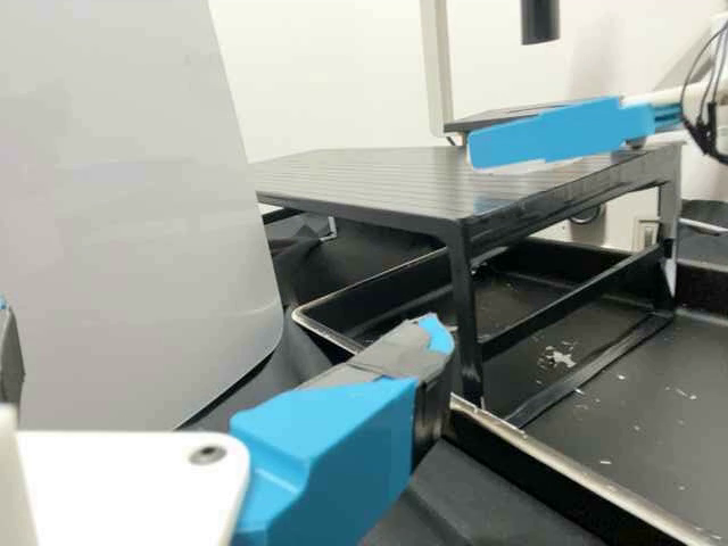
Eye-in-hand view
<question>For this image, determine the depth of the spot at column 549, row 261. Use cm.</question>
<answer>51.6 cm</answer>
<question>Which one's further back, the spot at column 316, row 104 or the spot at column 543, row 389?</question>
<answer>The spot at column 316, row 104</answer>
<question>depth check: the spot at column 701, row 198 vs the spot at column 168, row 212, which is farther</question>
<answer>The spot at column 701, row 198</answer>
<question>Can you tell how far the spot at column 246, row 80 is from the camera? Use cm.</question>
<answer>99.9 cm</answer>
<question>What distance is the spot at column 203, row 247 from the camera at? Use cm.</question>
<answer>41.0 cm</answer>
<question>Kindly provide the distance between the spot at column 203, row 247 and the spot at column 316, row 104. Use cm.</question>
<answer>67.5 cm</answer>
<question>What's the 3D distance the spot at column 549, row 261 to the spot at column 543, row 389? Use cm.</question>
<answer>19.9 cm</answer>
